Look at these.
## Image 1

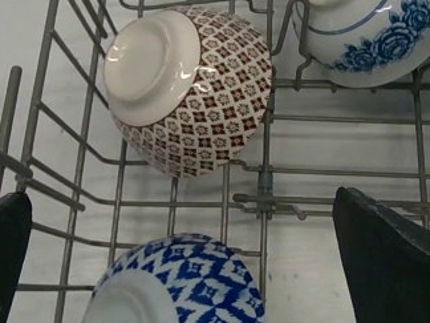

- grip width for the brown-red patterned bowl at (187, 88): 3.4 inches
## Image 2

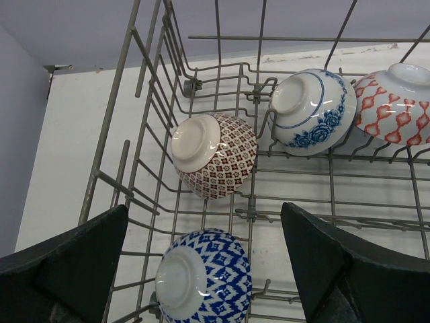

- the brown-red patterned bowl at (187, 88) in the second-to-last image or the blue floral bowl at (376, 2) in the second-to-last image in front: the brown-red patterned bowl
